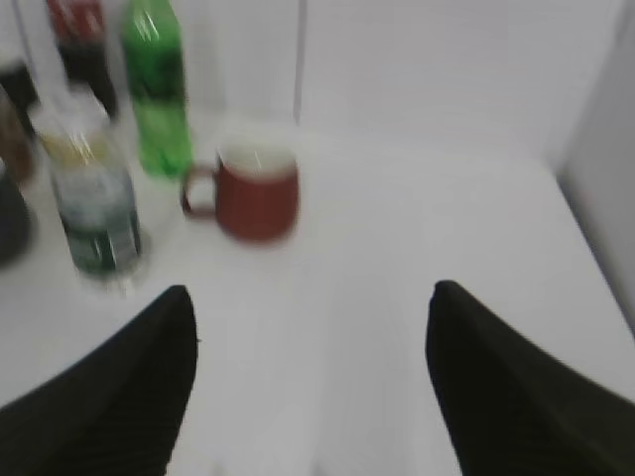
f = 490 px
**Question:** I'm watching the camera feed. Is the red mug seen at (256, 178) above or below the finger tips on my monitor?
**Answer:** above

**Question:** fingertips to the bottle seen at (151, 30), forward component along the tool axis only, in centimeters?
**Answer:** 39.9

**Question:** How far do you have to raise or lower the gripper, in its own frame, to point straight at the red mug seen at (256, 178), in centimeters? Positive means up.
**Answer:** -7.2

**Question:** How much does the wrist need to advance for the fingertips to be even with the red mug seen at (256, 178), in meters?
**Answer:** 0.310

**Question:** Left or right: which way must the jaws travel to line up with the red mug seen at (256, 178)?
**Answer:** left

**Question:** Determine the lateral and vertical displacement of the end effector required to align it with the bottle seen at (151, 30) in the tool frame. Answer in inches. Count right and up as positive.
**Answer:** (-5.8, 1.8)

